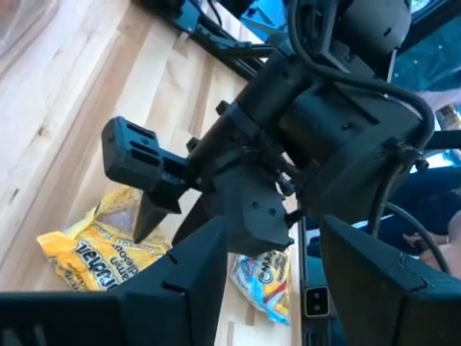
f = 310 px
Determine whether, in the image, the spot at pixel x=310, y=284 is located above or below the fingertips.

below

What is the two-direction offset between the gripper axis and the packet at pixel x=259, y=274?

right by 0.009 m; down by 0.207 m

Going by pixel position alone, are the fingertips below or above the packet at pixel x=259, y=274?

above

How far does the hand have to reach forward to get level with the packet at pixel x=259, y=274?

0.246 m

